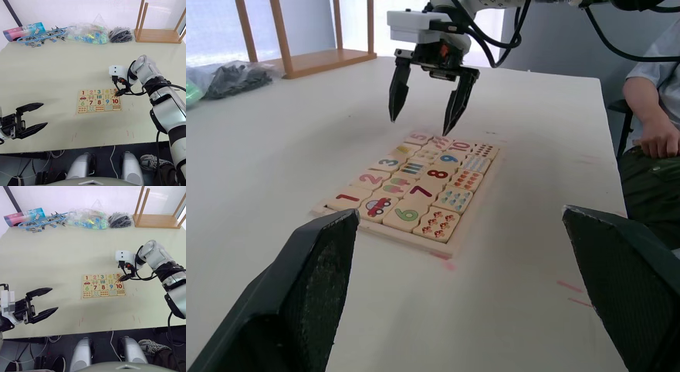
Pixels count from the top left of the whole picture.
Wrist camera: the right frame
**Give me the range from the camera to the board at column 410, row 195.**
27.9 cm

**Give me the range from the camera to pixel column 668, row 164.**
77.1 cm

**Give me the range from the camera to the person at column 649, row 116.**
86.6 cm

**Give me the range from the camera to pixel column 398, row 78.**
37.1 cm

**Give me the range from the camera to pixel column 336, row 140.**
38.8 cm

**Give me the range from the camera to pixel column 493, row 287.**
19.6 cm

